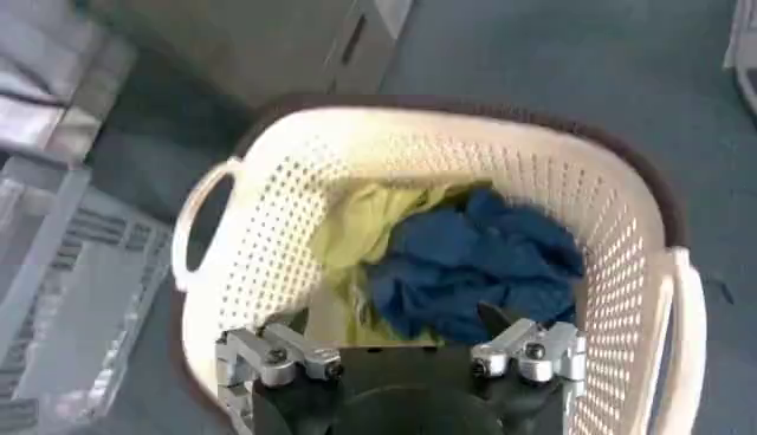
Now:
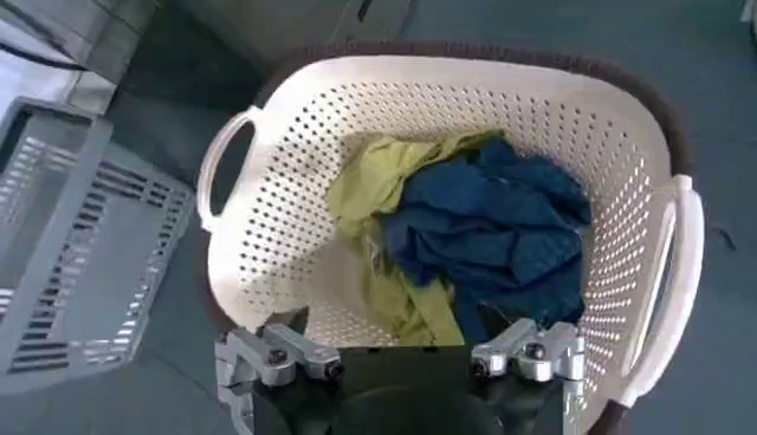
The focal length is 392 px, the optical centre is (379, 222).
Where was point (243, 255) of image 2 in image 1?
[222, 311]
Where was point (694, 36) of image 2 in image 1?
[679, 84]
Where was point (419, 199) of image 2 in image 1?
[406, 250]
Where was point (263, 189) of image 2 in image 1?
[243, 241]
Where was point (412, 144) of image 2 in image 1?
[399, 191]
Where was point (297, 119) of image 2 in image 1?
[279, 168]
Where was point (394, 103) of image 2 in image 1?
[379, 151]
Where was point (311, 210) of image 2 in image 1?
[295, 259]
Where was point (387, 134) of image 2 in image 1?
[373, 179]
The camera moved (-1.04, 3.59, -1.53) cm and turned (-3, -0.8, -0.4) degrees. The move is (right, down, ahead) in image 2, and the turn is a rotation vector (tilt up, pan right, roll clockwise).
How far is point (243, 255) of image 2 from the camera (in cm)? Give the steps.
Same point in image 1: (222, 311)
Lens distortion: small
Corrected for the turn = (222, 311) rotated by (3, 0.8, 0.4) degrees = (229, 288)
Shift in y = 288 - 255 = 33 px
Pixels from centre = 288 - 222 = 66 px
Depth = (focal length · move down - pixels from centre · move ahead) / shift = (392 · 3.59 - 66 · (-1.53)) / 33 = (1407.28 - (-100.98)) / 33 = 1508.26 / 33 = 45.7 cm
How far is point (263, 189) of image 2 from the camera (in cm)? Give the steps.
Same point in image 1: (243, 241)
Lens distortion: small
Corrected for the turn = (243, 241) rotated by (3, 0.8, 0.4) degrees = (249, 219)
Shift in y = 219 - 189 = 30 px
Pixels from centre = 219 - 222 = -3 px
Depth = (focal length · move down - pixels from centre · move ahead) / shift = (392 · 3.59 - (-3) · (-1.53)) / 30 = (1407.28 - 4.59) / 30 = 1402.69 / 30 = 46.8 cm
